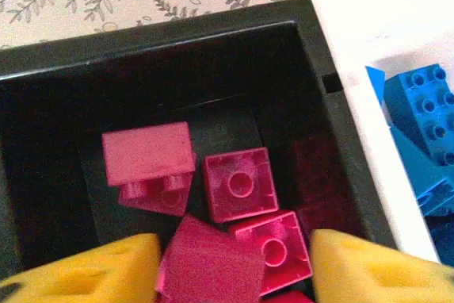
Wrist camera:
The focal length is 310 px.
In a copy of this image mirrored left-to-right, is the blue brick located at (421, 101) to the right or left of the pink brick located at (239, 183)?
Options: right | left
left
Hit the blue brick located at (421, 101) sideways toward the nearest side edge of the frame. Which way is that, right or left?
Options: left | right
right
